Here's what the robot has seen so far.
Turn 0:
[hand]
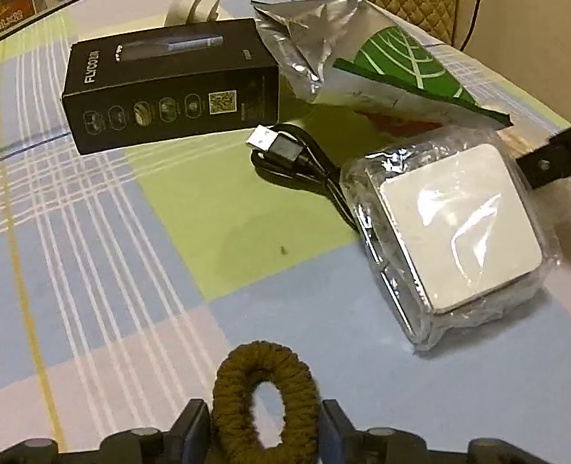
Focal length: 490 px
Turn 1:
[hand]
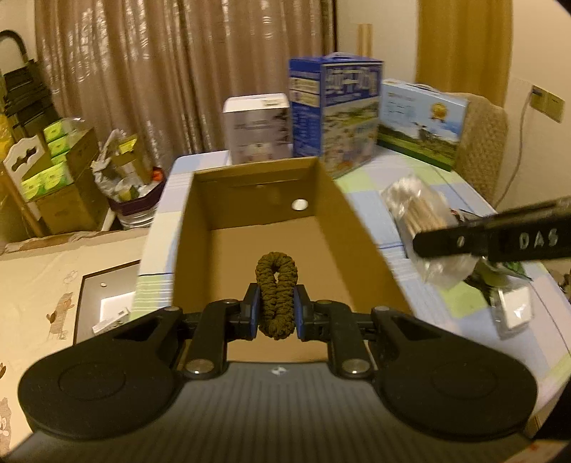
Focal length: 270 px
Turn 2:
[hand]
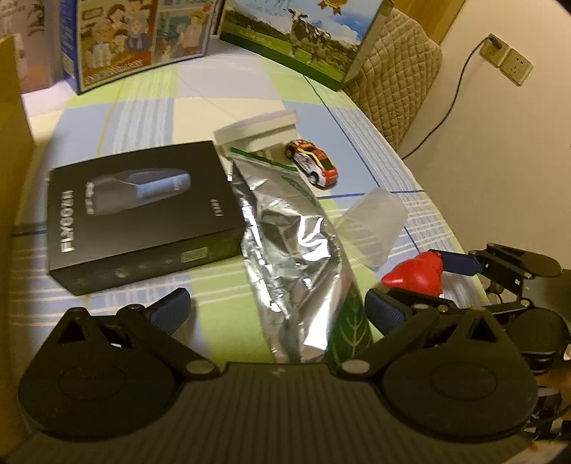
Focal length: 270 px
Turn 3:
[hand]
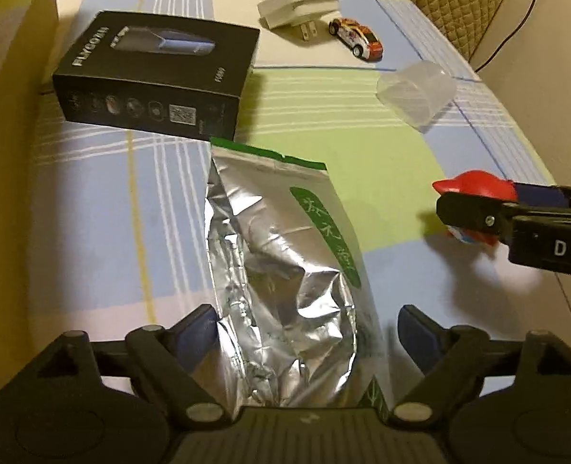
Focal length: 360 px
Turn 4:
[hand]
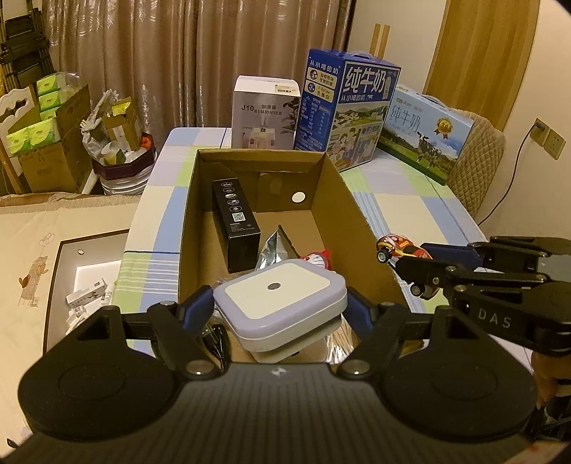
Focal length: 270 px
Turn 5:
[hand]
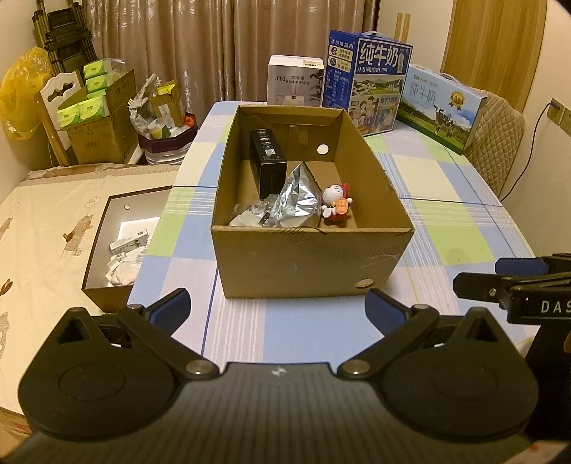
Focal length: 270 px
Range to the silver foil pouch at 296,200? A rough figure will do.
Seen from the camera, the silver foil pouch at 296,200 lies at a depth of 40 centimetres.
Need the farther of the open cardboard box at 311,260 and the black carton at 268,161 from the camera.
Of the open cardboard box at 311,260 and the black carton at 268,161, the camera is farther from the black carton.
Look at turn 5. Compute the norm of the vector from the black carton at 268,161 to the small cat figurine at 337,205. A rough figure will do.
The real-world distance between the black carton at 268,161 and the small cat figurine at 337,205 is approximately 13 centimetres.
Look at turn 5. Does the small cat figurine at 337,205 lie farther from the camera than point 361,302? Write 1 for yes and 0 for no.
1
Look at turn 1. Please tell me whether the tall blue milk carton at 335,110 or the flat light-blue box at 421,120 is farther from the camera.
Of the tall blue milk carton at 335,110 and the flat light-blue box at 421,120, the more remote from the camera is the flat light-blue box.
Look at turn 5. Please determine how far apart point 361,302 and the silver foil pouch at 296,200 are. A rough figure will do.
The segment joining point 361,302 and the silver foil pouch at 296,200 has a length of 18 centimetres.
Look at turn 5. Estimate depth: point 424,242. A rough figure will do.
The range from the camera to point 424,242 is 43 centimetres.
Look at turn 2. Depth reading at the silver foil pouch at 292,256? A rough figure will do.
From the lens, the silver foil pouch at 292,256 is about 17 centimetres away.
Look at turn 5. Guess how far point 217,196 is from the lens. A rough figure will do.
Point 217,196 appears at a camera distance of 28 centimetres.
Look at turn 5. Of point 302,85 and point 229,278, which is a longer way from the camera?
Of point 302,85 and point 229,278, the one with the larger depth is point 302,85.
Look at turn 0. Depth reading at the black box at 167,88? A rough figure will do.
The depth of the black box at 167,88 is 27 centimetres.
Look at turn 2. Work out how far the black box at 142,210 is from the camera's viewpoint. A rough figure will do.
The distance from the camera to the black box at 142,210 is 14 centimetres.
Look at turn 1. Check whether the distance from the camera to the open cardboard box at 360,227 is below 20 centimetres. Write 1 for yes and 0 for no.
0
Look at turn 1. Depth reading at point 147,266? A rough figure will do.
Point 147,266 lies at roughly 43 centimetres from the camera.
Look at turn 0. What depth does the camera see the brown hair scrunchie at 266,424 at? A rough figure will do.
Measured from the camera, the brown hair scrunchie at 266,424 is 16 centimetres away.
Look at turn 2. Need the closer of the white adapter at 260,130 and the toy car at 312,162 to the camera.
Comparing the white adapter at 260,130 and the toy car at 312,162, the smaller distance from the camera belongs to the white adapter.
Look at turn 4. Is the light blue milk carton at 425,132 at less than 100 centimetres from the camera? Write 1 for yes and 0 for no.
1
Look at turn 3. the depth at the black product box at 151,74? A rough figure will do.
The depth of the black product box at 151,74 is 19 centimetres.
